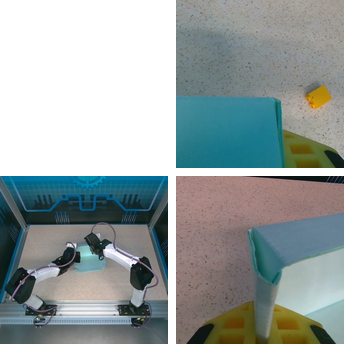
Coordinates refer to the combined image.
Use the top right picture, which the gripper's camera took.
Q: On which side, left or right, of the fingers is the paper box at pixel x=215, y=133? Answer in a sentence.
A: To grasp the paper box at pixel x=215, y=133, the jaws have to slide left.
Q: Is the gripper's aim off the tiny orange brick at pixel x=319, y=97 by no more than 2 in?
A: No.
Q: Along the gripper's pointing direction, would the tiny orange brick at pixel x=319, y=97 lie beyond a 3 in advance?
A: Yes.
